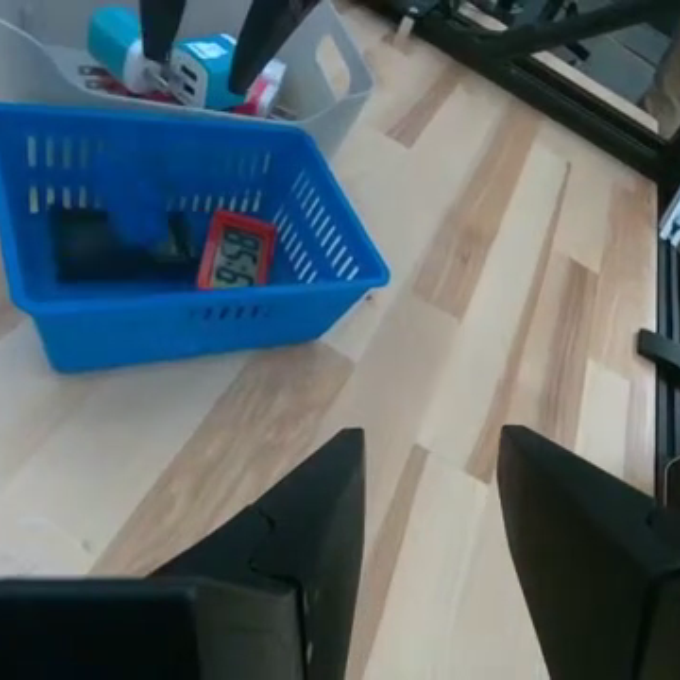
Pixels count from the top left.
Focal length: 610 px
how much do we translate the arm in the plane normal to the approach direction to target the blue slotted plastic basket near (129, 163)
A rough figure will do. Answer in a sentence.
Slide 13cm left and 4cm up.

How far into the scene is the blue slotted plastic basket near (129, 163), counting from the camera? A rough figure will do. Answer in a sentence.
Its depth is about 29cm.

